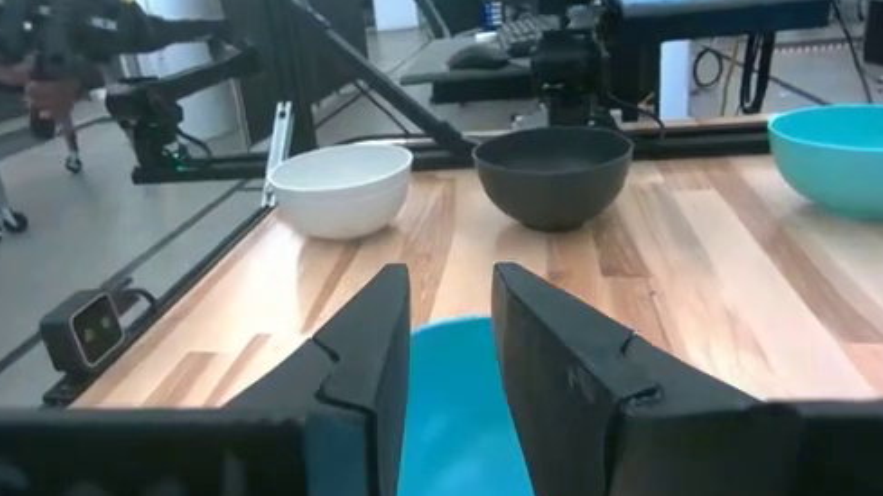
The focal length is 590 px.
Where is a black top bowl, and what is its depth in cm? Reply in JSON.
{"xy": [549, 197], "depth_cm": 51.6}
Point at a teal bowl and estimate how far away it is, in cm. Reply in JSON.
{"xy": [871, 159], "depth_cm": 45.8}
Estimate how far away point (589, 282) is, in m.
0.472
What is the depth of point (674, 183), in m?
0.643
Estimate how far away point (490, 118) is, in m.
1.136
